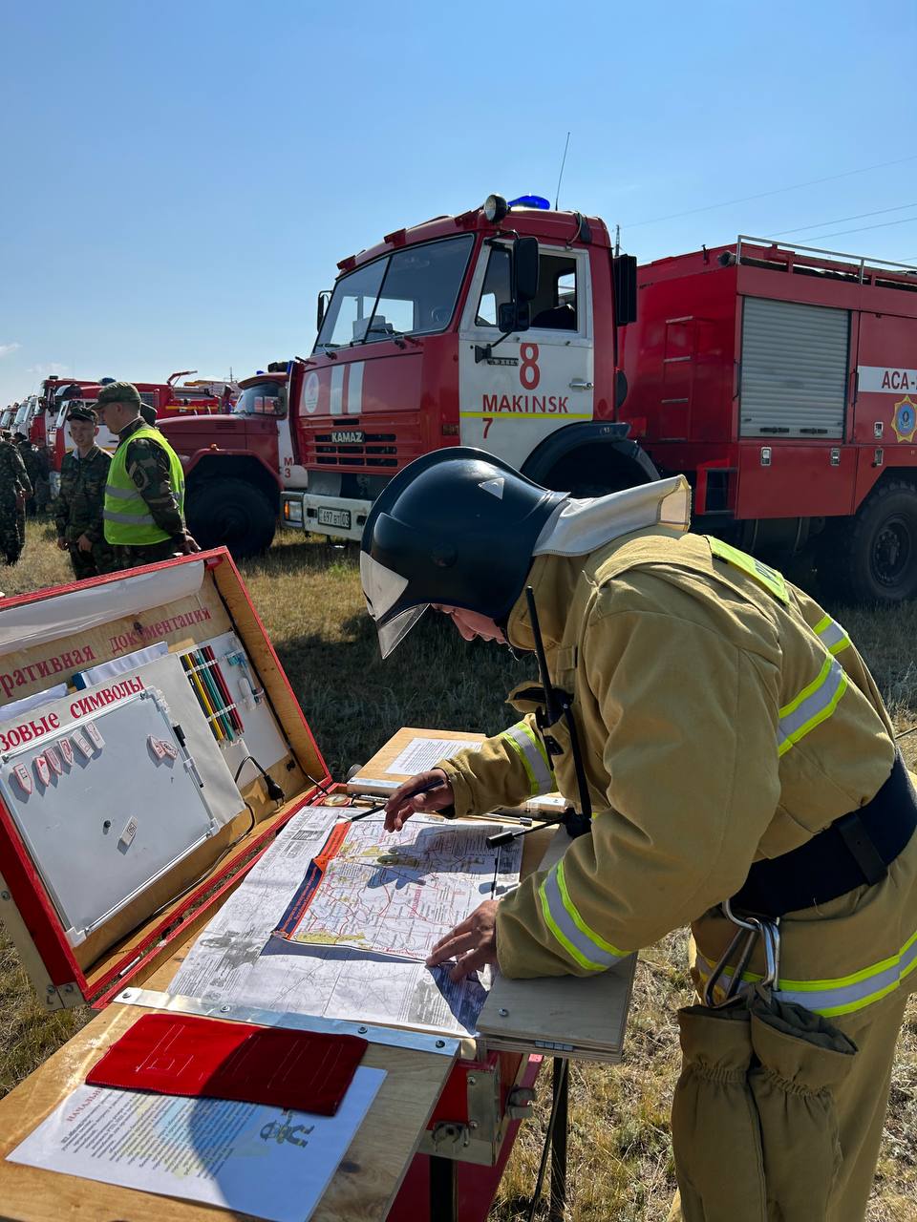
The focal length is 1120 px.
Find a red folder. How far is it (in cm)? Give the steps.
Pixel: (232, 1063)
Edges: (105, 1054), (354, 1070)
Size in pixels = sqrt((354 - 105)^2 + (1070 - 1054)^2) = 250 px
Physical size: about 28.0 cm
Distance from the camera = focal length * physical size / size in pixels = 1120 * 28.0 / 250 = 125.4 cm
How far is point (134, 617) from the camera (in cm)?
173.1
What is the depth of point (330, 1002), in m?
1.360
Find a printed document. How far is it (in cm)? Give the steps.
Pixel: (428, 754)
Edges: (385, 769), (475, 740)
Size in pixels = sqrt((475 - 385)^2 + (769 - 740)^2) = 95 px
Physical size: about 16.5 cm
Distance from the camera = focal length * physical size / size in pixels = 1120 * 16.5 / 95 = 194.5 cm
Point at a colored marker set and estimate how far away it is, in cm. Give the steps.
Pixel: (213, 693)
Edges: (193, 649), (232, 741)
Size in pixels = sqrt((232 - 193)^2 + (741 - 649)^2) = 100 px
Physical size: about 16.3 cm
Distance from the camera = focal length * physical size / size in pixels = 1120 * 16.3 / 100 = 182.6 cm
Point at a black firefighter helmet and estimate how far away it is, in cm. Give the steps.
Pixel: (450, 539)
Edges: (367, 605), (526, 478)
Size in pixels = sqrt((526 - 367)^2 + (605 - 478)^2) = 203 px
Physical size: about 24.9 cm
Distance from the camera = focal length * physical size / size in pixels = 1120 * 24.9 / 203 = 137.4 cm
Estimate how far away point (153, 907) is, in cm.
157.2
